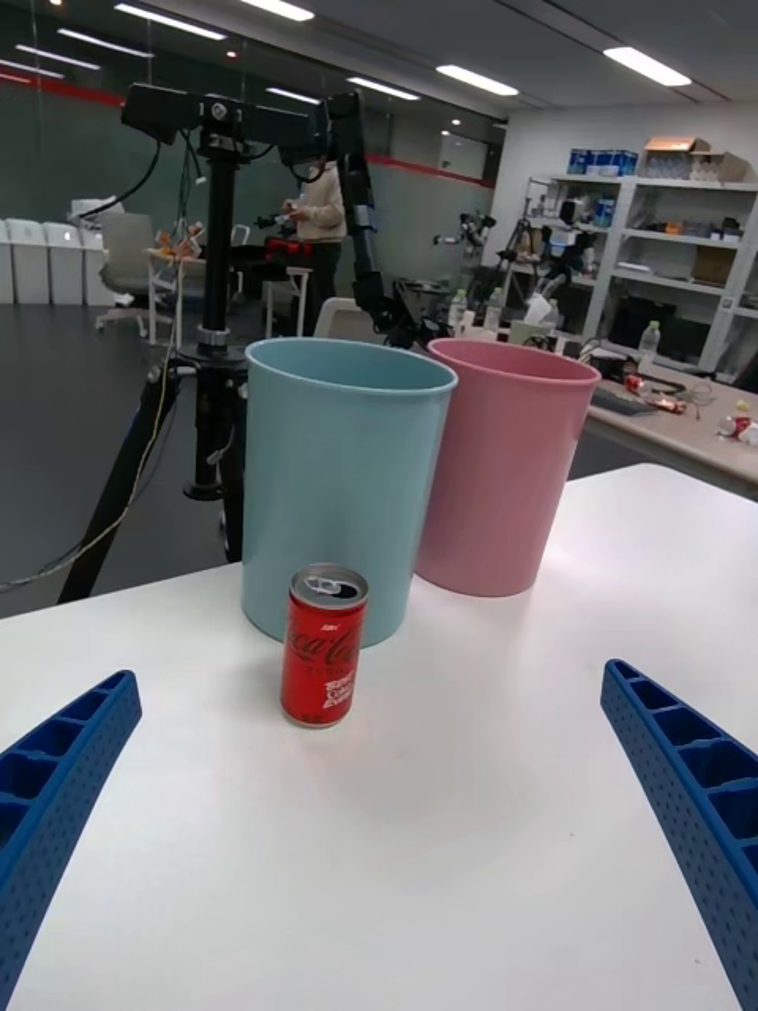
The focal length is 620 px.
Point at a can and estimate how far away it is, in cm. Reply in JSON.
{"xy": [327, 616], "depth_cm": 39.0}
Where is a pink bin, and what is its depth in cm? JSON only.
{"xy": [509, 439], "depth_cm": 54.2}
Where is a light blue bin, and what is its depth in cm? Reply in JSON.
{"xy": [351, 454], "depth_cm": 42.9}
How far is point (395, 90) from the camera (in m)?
6.870
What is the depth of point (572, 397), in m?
0.536
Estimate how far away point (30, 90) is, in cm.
560.3
